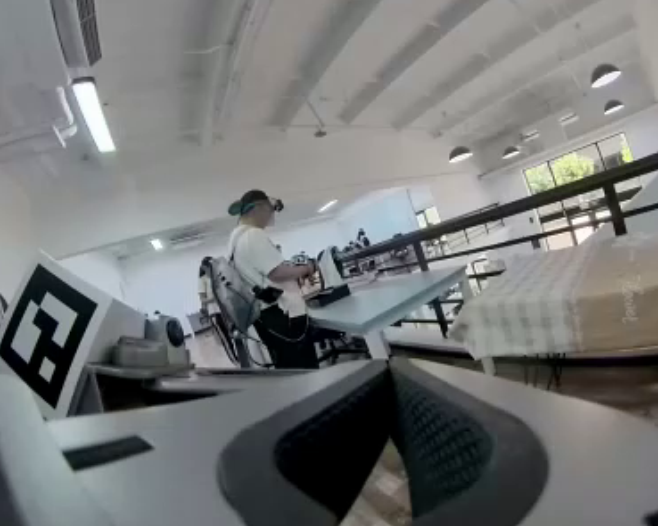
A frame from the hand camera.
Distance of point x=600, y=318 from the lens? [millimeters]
467 mm

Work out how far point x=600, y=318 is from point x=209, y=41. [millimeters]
3541 mm

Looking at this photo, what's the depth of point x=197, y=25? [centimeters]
195.1 cm

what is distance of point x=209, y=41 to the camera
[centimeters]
220.2 cm

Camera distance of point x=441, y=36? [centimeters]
265.6 cm

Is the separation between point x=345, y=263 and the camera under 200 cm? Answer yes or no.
no

